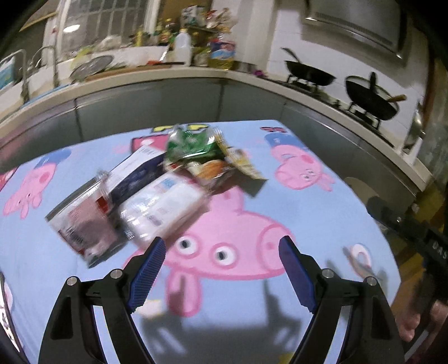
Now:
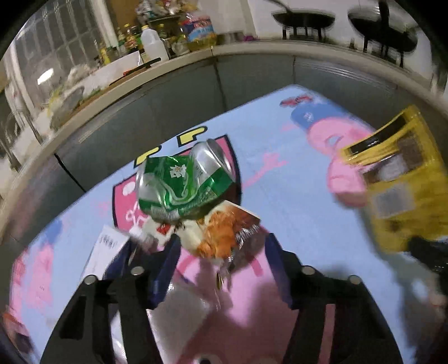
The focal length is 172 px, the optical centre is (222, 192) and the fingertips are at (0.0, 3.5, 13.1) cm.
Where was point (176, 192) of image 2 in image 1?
[188, 148]
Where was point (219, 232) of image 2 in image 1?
[211, 168]
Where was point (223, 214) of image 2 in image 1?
[214, 162]
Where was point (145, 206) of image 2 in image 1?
[171, 147]
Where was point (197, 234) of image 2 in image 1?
[197, 168]
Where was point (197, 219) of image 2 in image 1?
[199, 162]
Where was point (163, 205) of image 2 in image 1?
[183, 149]
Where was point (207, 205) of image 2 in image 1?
[205, 157]
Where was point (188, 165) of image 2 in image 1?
[199, 137]
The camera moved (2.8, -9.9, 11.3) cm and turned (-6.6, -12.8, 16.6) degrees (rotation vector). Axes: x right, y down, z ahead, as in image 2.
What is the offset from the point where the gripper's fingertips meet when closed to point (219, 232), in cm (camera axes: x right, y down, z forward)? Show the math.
In image 1: (211, 168)
Lens distortion: small
Corrected for the turn = (211, 168) rotated by (6.6, 12.8, -16.6) degrees = (240, 146)
Shift in y = 146 - 232 = -86 px
Pixels from centre = 146 - 192 = -46 px
Depth = (focal length * move down - pixels from centre * move ahead) / shift = (172 * (-9.9) - (-46) * 11.3) / (-86) = (-1702.8 - (-519.8)) / (-86) = -1183 / (-86) = 13.8 cm
Right of the camera = (x - centre x) * depth / focal length = (219 - 222) * 13.8 / 172 = -0.2 cm
Down from the camera = (y - centre y) * depth / focal length = (232 - 192) * 13.8 / 172 = 3.2 cm
From the fingertips = (right, down, depth) - fingertips = (-0.2, 3.2, 13.8) - (0.0, 3.5, 13.1) = (-0.2, -0.3, 0.7) cm
Is that point where the fingertips would close? maybe
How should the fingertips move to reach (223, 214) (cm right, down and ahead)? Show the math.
In image 1: (214, 162)
Lens distortion: small
Corrected for the turn = (214, 162) rotated by (6.6, 12.8, -16.6) degrees = (241, 139)
Shift in y = 139 - 214 = -75 px
Pixels from centre = 139 - 192 = -53 px
Depth = (focal length * move down - pixels from centre * move ahead) / shift = (172 * (-9.9) - (-53) * 11.3) / (-75) = (-1702.8 - (-598.9)) / (-75) = -1103.9 / (-75) = 14.7 cm
Right of the camera = (x - centre x) * depth / focal length = (223 - 222) * 14.7 / 172 = 0.1 cm
Down from the camera = (y - centre y) * depth / focal length = (214 - 192) * 14.7 / 172 = 1.9 cm
From the fingertips = (right, down, depth) - fingertips = (0.1, 1.9, 14.7) - (0.0, 3.5, 13.1) = (0.1, -1.6, 1.6) cm
Is that point where the fingertips would close? no
